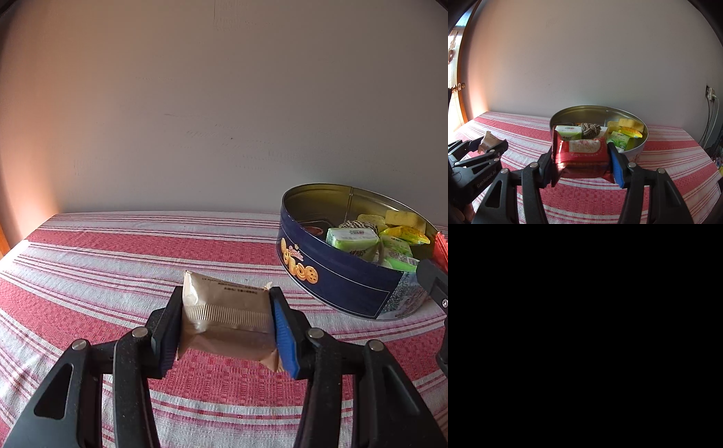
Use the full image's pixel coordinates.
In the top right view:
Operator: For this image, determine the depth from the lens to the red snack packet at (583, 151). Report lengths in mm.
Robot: Approx. 92 millimetres.
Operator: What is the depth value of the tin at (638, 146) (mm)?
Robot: Approx. 177 millimetres.
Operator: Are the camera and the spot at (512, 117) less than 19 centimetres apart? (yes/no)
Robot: No.
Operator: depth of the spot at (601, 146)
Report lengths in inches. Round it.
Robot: Approx. 4 inches.
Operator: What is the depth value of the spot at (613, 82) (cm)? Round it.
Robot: Approx. 33 centimetres.
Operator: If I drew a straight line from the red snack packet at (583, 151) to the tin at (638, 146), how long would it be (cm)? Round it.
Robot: Approx. 14 centimetres.
